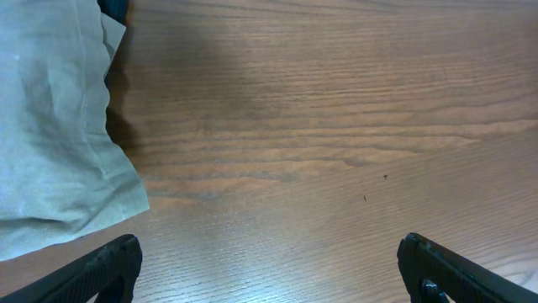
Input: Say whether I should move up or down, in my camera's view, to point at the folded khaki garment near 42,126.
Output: up
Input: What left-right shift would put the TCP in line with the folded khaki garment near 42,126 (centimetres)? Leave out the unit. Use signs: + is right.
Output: -14.4
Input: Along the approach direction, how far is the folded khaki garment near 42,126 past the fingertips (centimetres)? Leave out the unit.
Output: 8.9
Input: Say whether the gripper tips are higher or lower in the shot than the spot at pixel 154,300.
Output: higher
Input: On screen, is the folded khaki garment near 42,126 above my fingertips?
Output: yes
